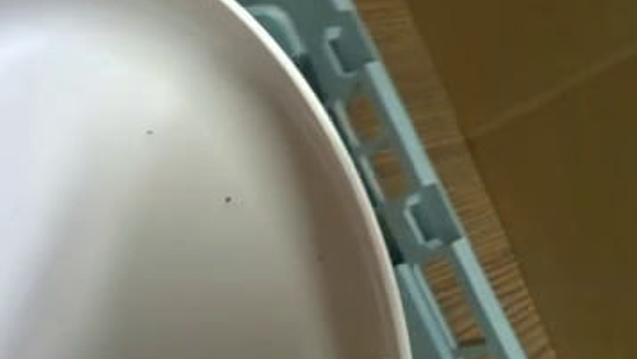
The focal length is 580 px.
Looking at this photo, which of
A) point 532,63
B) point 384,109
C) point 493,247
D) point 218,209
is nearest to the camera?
point 218,209

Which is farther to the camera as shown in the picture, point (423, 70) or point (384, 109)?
point (423, 70)

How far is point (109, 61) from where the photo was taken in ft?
0.45

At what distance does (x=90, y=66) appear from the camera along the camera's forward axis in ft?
0.46

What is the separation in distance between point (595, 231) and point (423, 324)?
132 millimetres

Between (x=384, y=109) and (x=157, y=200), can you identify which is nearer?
(x=157, y=200)

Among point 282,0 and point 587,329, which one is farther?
point 587,329

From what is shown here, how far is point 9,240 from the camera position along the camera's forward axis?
0.499ft

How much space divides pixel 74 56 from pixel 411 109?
11.59 inches

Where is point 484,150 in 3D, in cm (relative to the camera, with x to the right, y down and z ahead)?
(12.0, -2.1, 40.4)

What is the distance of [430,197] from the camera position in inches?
11.37

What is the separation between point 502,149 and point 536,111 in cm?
4.1

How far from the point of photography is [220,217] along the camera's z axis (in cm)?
13.1

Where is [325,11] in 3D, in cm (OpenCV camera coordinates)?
(0.5, -8.9, 31.1)

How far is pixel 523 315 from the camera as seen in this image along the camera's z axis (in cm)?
39.5

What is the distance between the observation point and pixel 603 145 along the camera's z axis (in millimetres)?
324

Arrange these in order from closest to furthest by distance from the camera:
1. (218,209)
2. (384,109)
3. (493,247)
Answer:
(218,209) < (384,109) < (493,247)

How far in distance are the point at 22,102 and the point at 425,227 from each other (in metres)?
0.20

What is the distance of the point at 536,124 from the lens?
36.1 cm

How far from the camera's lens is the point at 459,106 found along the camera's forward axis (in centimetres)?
41.3

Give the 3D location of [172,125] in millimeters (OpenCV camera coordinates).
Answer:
(-32, -12, 135)

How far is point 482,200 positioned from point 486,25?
0.12 metres

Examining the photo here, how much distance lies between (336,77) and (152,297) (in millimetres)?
205
